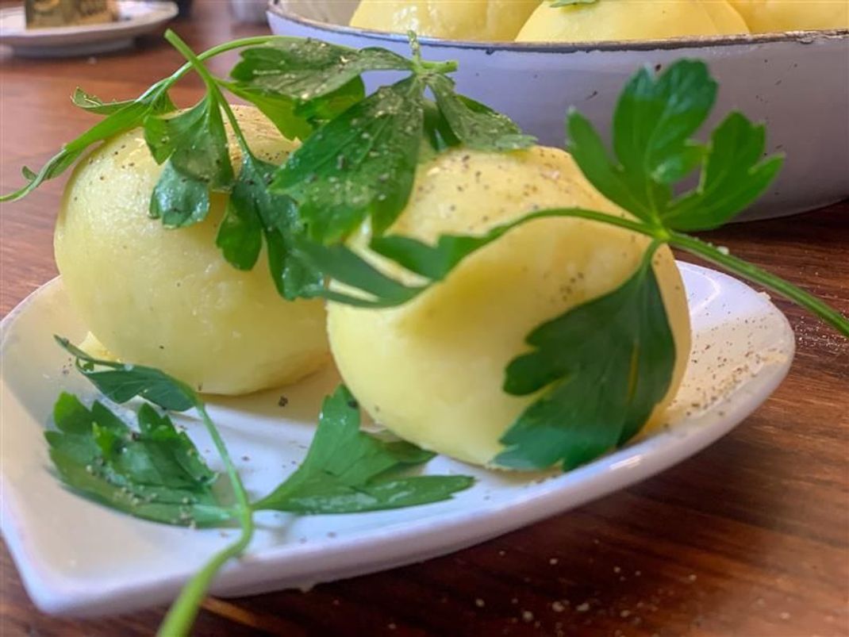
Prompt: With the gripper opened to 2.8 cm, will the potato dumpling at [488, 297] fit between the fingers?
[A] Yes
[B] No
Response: B

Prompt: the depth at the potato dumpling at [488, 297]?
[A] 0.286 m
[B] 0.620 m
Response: A

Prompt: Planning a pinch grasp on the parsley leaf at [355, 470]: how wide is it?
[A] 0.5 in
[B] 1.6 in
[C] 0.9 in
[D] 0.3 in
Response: C

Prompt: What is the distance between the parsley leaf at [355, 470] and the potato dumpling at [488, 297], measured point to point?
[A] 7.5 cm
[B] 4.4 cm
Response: B

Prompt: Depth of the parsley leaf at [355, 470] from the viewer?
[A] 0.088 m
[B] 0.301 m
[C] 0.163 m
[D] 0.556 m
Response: B

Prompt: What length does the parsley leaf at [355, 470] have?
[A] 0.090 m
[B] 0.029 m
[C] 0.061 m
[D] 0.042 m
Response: D

